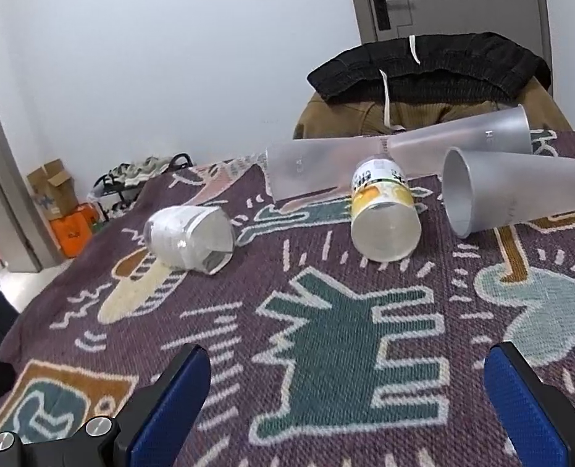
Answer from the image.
[request] Depth ordering question: the point at <168, 146> in front of the point at <457, 218> relative to the camera? (Y/N)
[reply] N
[request] Can you estimate how far the white-wrapped cup seen at <189, 239> is from the frosted cup seen at <513, 189>, in cm? Digits only.
[reply] 31.6
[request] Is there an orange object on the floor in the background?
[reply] Yes, there is an orange object on the floor at the left.
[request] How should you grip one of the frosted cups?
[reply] Gently, without crushing its sides.
[request] How far from the camera would you say the point at <160, 14> is, in cm? Digits only.
[reply] 167.2
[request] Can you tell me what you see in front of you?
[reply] I see several translucent cups lying on a purple patterned cloth, with a bundled black and brown garment behind them and a pale wall in the background.
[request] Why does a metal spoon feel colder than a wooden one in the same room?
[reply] Metal conducts heat away from your hand faster than wood does.
[request] Range to the white-wrapped cup seen at <189, 239>, in cm? Digits only.
[reply] 37.9
